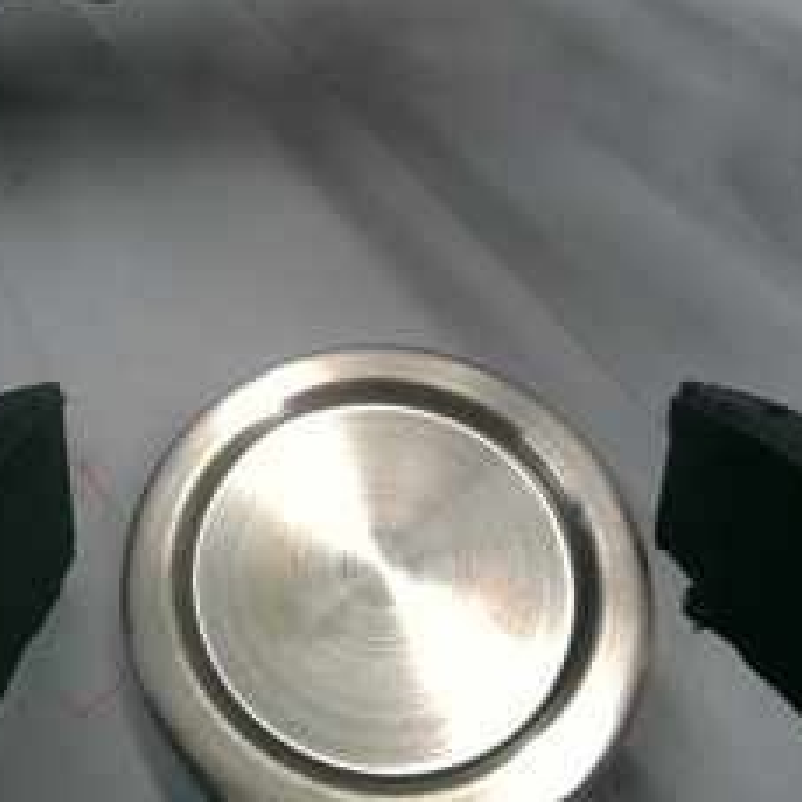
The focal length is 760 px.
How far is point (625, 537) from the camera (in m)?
0.102
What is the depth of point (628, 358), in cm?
14.3
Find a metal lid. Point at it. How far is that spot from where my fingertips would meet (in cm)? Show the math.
Where the fingertips would meet: at (356, 425), depth ≈ 11.2 cm
Metal lid: at (386, 579), depth ≈ 10.4 cm
Ahead = object depth - fingertip depth = 10.4 - 11.2 = -0.8 cm
Right of the fingertips ≈ 0.4 cm
Down from the fingertips ≈ 2.1 cm
Distance = √(ahead² + right² + down²) = √((-0.8)² + 0.4² + 2.1²) = 2.3 cm
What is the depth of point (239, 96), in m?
0.189
